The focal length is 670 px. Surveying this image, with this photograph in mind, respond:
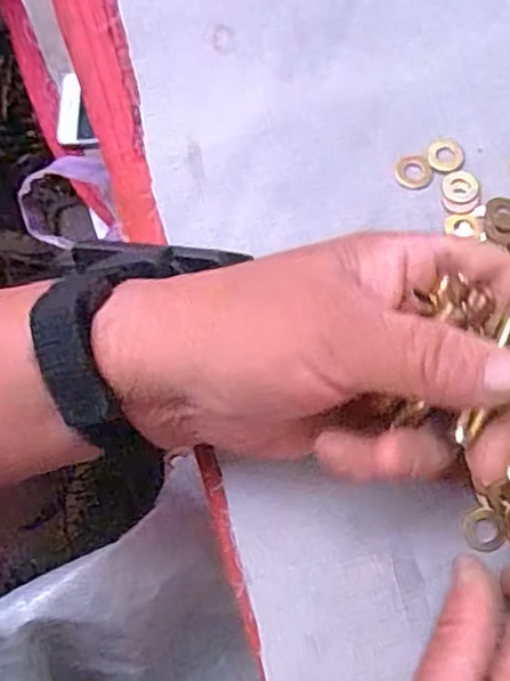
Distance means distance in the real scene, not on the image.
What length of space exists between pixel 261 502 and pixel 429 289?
0.367ft

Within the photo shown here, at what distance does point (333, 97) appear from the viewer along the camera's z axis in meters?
0.32

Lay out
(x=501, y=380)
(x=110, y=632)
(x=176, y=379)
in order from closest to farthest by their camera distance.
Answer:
(x=501, y=380) → (x=176, y=379) → (x=110, y=632)

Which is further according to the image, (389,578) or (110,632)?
(110,632)

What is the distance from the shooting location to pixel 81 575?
33.8cm

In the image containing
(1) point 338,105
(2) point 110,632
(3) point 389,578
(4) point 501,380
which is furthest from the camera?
(2) point 110,632

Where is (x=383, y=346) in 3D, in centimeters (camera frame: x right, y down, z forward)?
(3.8, 0.2, 18.9)

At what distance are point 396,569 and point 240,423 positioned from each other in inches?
3.49

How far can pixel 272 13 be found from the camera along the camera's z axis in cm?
32.9

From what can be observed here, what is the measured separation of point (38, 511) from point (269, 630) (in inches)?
5.57

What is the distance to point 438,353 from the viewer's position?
186mm

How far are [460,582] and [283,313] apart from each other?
0.356ft

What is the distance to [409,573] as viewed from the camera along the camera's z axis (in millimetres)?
246

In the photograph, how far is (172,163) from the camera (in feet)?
1.04

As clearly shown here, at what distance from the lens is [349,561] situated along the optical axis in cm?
25.1

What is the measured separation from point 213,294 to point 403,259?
60 millimetres

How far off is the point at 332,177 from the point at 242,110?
0.05m

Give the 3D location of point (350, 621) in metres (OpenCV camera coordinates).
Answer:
(0.037, 0.106, 0.243)

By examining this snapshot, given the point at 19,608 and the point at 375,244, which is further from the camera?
the point at 19,608

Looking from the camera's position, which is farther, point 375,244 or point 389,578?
point 389,578

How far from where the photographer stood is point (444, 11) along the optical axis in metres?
0.33

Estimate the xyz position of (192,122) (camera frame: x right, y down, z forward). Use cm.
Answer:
(-2.5, -9.7, 32.2)

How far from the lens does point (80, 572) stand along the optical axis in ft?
1.11
